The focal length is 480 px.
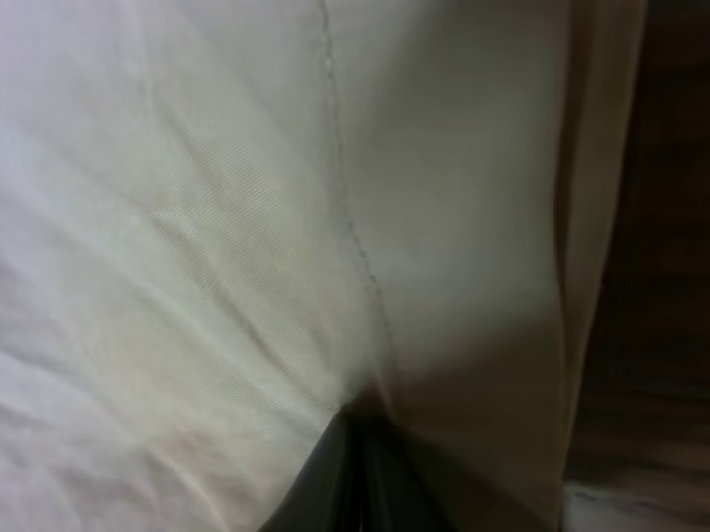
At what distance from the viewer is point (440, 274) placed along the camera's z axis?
8.0cm

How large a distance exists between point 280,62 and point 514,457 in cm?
8.0

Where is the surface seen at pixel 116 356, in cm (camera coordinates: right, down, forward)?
(-5.9, 2.3, 11.9)

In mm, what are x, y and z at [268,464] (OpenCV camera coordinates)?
(-20, 45, 110)

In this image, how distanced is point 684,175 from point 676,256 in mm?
11

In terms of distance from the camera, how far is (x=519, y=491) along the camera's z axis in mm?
88

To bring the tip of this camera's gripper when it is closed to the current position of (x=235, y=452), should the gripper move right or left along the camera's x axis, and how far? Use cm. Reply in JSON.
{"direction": "left", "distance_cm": 2.9}

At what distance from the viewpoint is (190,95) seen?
88 millimetres

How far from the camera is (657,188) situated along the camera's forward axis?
6.4 centimetres

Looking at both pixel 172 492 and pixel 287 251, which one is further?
pixel 172 492

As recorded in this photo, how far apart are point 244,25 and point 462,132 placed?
0.133 ft

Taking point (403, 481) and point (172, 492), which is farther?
point (172, 492)

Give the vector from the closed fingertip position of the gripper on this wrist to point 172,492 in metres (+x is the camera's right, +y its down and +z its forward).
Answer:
(-0.049, 0.025, 0.031)

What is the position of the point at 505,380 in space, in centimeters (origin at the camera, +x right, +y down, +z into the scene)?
(2.6, 2.0, 8.2)

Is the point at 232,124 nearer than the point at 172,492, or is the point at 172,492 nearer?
the point at 232,124

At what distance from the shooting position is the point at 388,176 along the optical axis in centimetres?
7.8

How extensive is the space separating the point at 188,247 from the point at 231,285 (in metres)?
0.012

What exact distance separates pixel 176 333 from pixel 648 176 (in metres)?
0.095

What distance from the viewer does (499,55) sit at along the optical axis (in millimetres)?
66

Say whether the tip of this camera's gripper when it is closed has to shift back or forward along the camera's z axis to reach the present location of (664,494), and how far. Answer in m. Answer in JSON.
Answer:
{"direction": "back", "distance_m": 0.017}

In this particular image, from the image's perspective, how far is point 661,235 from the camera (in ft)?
0.215

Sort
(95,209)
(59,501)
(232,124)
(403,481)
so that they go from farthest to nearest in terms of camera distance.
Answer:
(59,501) → (95,209) → (232,124) → (403,481)

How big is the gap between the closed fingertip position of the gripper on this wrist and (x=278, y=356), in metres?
0.023

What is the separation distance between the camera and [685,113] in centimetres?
6.0

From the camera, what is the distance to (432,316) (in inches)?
3.26

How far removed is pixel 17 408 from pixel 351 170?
0.131 metres

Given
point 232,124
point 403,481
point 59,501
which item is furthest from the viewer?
point 59,501
